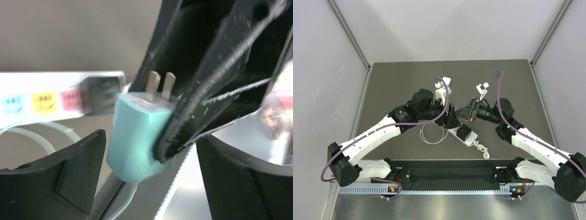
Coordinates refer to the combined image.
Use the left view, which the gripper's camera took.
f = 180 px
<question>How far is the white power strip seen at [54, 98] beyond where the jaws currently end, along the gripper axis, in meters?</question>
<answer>0.118 m</answer>
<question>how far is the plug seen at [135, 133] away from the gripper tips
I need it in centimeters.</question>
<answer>6.6 cm</answer>
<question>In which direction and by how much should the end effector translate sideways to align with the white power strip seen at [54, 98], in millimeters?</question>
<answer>155 mm to the left</answer>
